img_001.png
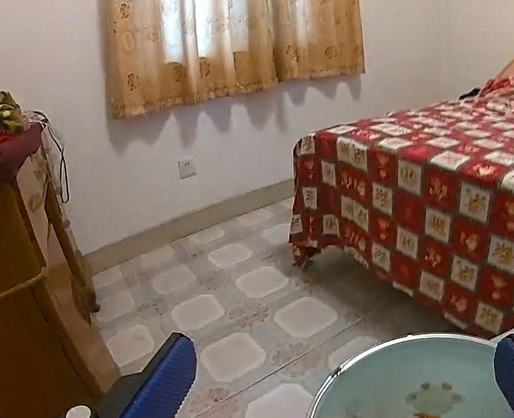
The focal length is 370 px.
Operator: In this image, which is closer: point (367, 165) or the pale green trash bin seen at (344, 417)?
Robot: the pale green trash bin seen at (344, 417)
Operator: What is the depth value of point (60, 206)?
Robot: approximately 1.43 meters
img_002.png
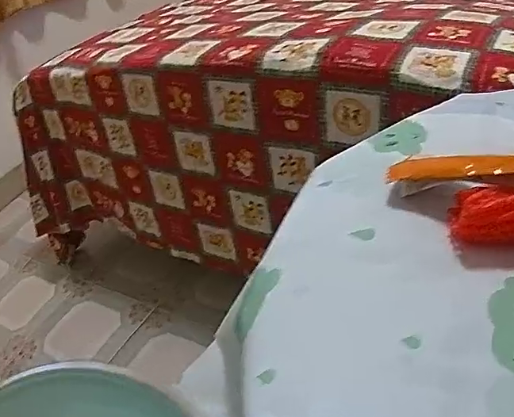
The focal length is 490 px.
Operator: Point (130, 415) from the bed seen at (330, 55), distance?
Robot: approximately 0.50 meters
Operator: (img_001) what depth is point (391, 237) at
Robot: approximately 1.02 meters
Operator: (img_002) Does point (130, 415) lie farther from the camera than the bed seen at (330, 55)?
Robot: no
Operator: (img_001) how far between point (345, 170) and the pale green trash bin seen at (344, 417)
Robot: approximately 0.89 meters
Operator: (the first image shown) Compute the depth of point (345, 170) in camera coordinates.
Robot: approximately 1.12 meters
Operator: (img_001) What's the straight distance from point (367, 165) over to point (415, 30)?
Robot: approximately 2.03 meters
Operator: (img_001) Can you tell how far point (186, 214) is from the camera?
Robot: approximately 2.00 meters
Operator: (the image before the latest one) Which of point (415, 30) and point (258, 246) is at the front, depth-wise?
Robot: point (258, 246)
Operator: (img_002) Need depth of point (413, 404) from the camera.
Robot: approximately 0.17 meters
